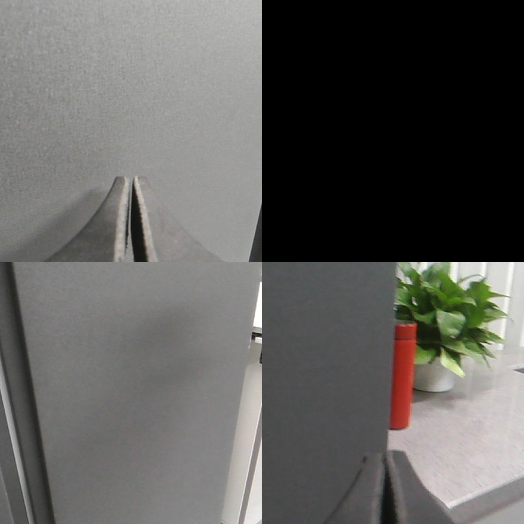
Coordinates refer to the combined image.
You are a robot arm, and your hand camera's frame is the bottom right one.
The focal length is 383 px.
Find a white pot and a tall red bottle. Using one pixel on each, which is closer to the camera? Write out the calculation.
White pot: at (434, 377), depth ≈ 102.0 cm
Tall red bottle: at (402, 376), depth ≈ 79.1 cm
Comparison: 79.1 < 102.0
Closer to the camera: tall red bottle
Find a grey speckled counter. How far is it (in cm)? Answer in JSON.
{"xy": [508, 436], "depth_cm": 82.0}
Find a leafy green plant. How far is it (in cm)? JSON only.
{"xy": [445, 318], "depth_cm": 90.9}
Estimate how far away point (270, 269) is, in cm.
28.6
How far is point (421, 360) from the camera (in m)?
0.939
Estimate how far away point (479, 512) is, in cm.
63.3
